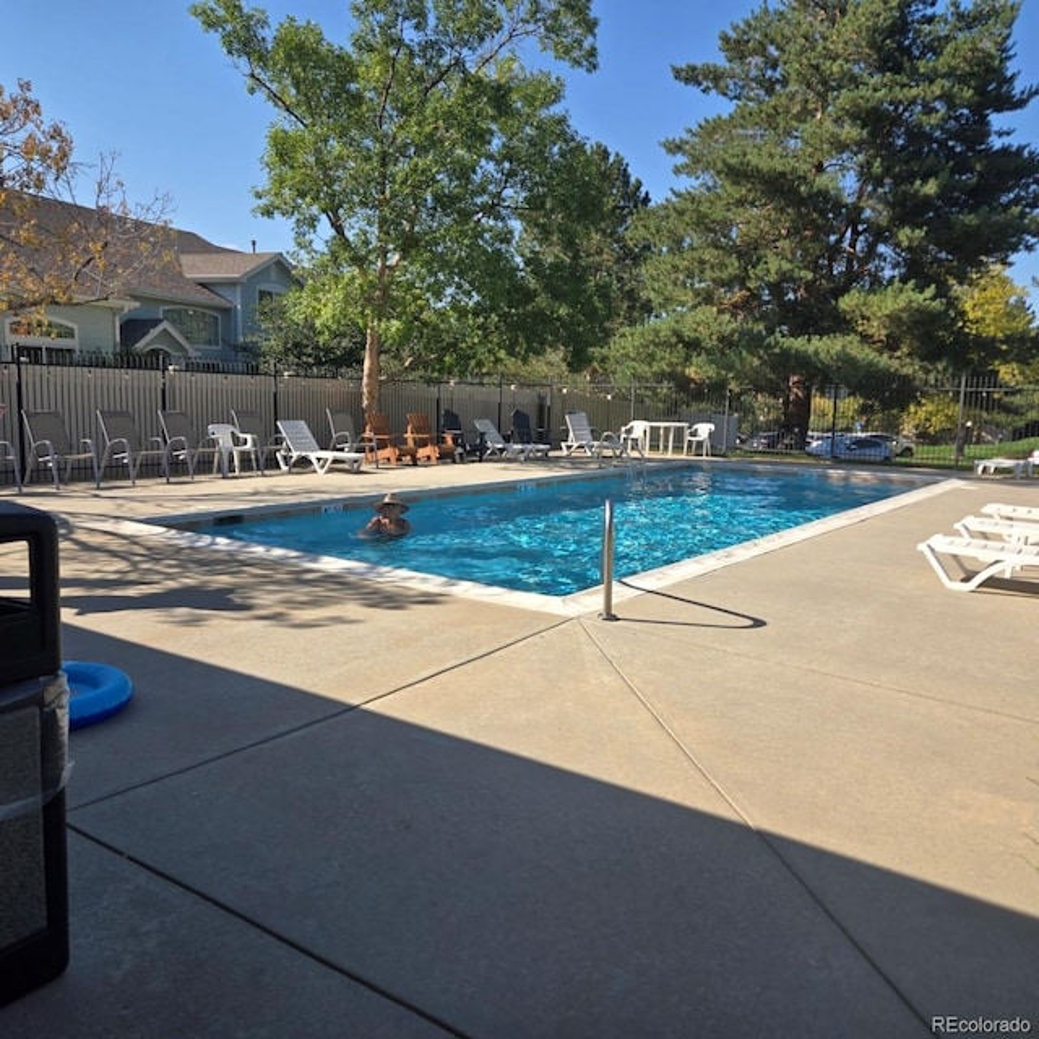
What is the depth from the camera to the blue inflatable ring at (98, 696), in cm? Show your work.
Edges: (68, 695), (133, 695)
Physical size across the line of sight ≈ 27.0 cm
Apparent size = 133 - 68 = 65 px
Focal length ≈ 820 px
Distance from the camera = focal length × physical size / apparent size = 820 × 27.0 / 65 = 340.6 cm
